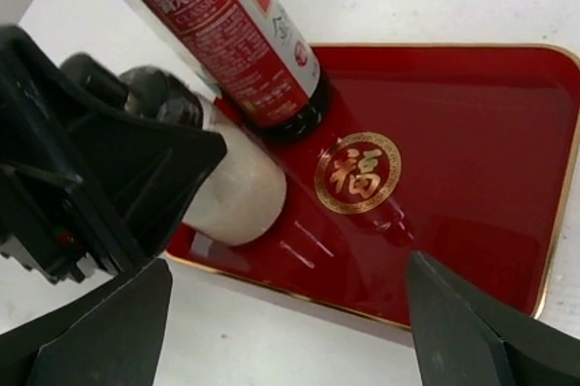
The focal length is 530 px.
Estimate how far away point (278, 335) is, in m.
0.301
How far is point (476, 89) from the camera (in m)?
0.311
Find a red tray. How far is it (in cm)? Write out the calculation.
Position in the image: (441, 151)
Opposite edges: (347, 309), (407, 46)
Apparent span = sqrt((407 - 347)**2 + (309 - 46)**2) = 270 px
Actual span ~ 16.4 cm
Distance from the camera = focal length * actual span / apparent span = 530 * 16.4 / 270 = 32.2 cm
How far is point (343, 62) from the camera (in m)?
0.357
